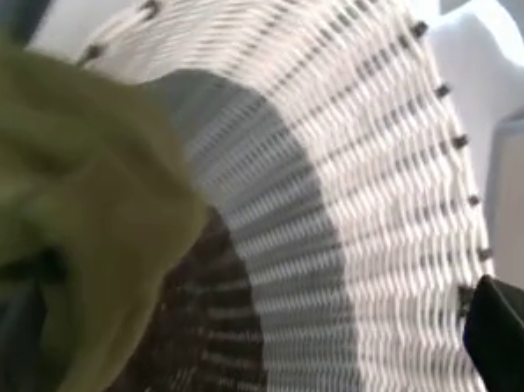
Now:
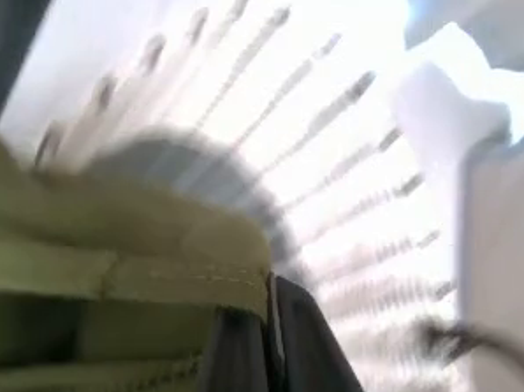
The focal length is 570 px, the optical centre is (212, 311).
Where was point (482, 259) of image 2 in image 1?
[506, 233]
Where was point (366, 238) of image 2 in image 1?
[407, 195]
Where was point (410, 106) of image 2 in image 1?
[447, 67]
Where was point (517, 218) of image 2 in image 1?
out of view
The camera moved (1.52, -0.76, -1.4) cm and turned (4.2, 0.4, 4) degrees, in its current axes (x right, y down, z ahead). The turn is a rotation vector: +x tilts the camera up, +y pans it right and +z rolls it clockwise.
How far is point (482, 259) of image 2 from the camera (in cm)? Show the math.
In image 1: (506, 233)
Lens distortion: small
Corrected for the turn = (506, 233) rotated by (-4.2, -0.4, -4) degrees = (494, 256)
Parallax in x = 494 - 482 = 12 px
Pixels from centre = 494 - 212 = 282 px
Depth = (focal length * move right - pixels from centre * move ahead) / parallax = (570 * 1.52 - 282 * (-1.4)) / 12 = (866.4 - (-394.8)) / 12 = 1261.2 / 12 = 105.1 cm
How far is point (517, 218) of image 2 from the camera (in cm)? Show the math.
In image 1: out of view, so can't triangulate
Estimated depth: about 99.4 cm
